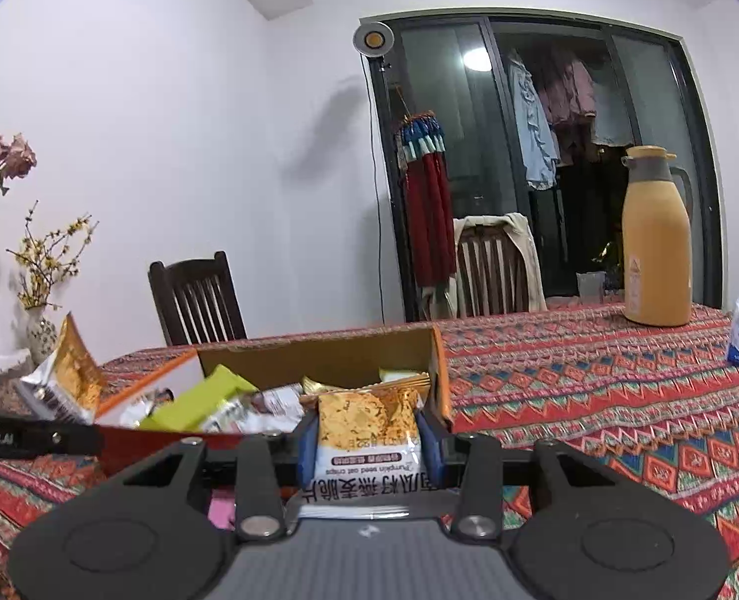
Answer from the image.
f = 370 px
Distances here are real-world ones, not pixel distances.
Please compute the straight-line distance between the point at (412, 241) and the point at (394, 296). 0.48m
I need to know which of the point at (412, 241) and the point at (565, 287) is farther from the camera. the point at (565, 287)
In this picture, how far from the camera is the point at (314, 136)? 1.92m
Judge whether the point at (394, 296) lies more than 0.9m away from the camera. yes
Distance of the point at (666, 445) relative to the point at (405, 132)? 1.54m
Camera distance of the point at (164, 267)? 0.96m
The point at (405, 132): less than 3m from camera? yes
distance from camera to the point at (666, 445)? 0.21m
